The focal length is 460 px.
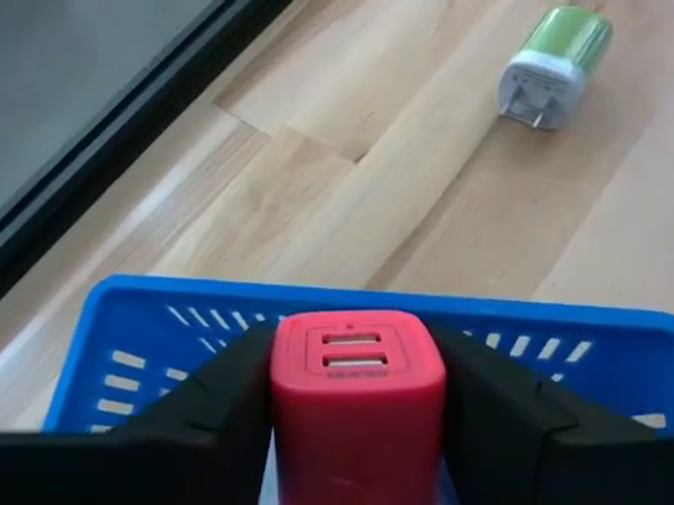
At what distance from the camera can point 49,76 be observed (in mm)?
1561

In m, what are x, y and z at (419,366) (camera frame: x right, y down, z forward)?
(0.014, 0.020, 0.080)

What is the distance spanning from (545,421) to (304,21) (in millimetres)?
235

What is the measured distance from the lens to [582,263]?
0.167 metres

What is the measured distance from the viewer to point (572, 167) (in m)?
0.184

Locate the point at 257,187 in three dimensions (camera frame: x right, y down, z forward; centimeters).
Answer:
(-3.5, -2.9, 19.9)

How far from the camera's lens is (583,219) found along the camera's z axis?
0.573ft

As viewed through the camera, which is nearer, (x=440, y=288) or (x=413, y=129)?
(x=440, y=288)

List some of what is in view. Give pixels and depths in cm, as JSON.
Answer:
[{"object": "green plug", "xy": [555, 56], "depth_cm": 17.0}, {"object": "red charger block", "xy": [358, 357], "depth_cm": 8.2}, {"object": "blue tray", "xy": [139, 344], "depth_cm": 12.9}]

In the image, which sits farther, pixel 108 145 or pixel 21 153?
pixel 21 153

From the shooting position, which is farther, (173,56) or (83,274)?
(173,56)

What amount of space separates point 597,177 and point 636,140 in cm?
2.3

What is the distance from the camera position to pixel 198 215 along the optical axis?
19.8cm

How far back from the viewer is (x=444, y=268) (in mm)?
172

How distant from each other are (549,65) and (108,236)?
0.193m

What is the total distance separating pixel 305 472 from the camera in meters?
0.078

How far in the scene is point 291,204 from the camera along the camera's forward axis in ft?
0.634
